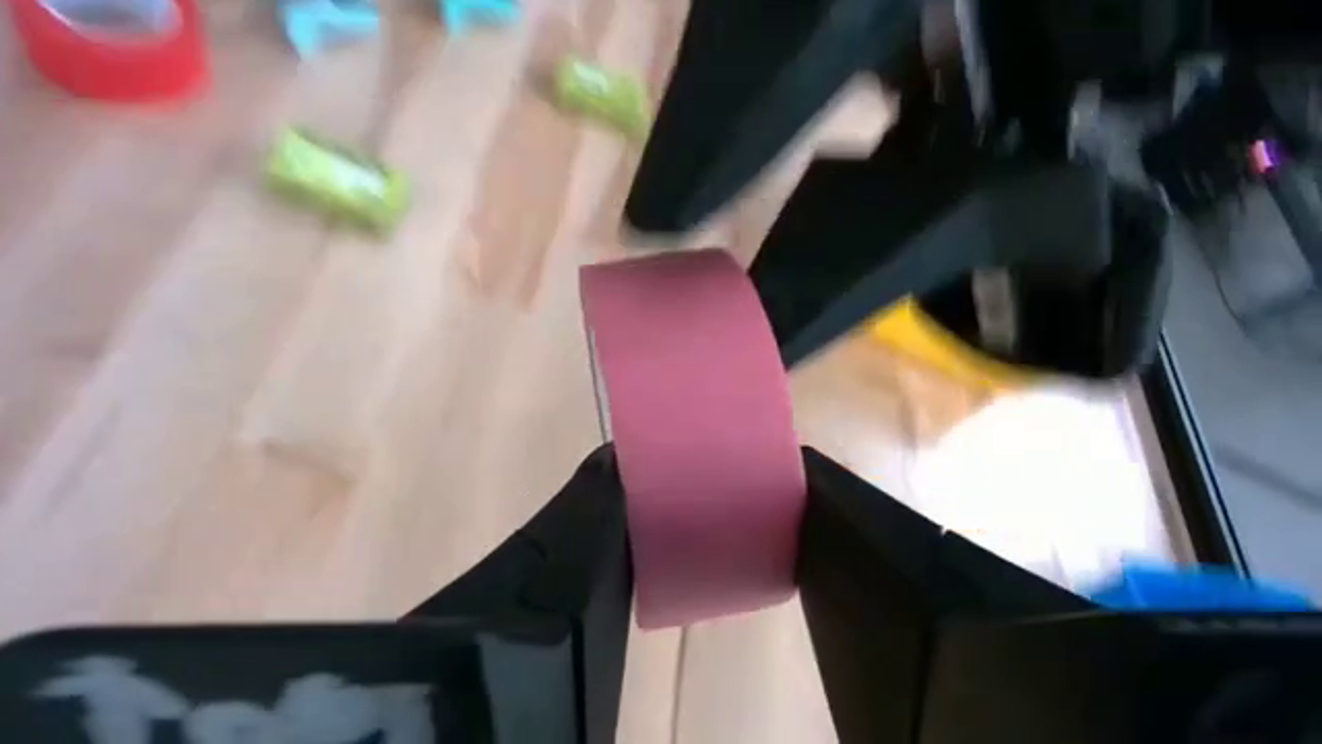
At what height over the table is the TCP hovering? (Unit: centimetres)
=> Roughly 16 cm
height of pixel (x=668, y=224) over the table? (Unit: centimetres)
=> Roughly 19 cm
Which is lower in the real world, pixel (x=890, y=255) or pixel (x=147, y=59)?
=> Pixel (x=147, y=59)
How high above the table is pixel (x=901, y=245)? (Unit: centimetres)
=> Roughly 18 cm
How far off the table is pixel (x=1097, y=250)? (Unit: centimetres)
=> Roughly 19 cm
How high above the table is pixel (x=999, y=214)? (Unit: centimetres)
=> Roughly 19 cm
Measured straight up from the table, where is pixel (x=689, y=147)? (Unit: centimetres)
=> Roughly 19 cm
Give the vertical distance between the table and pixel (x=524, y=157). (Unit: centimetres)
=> Roughly 0 cm
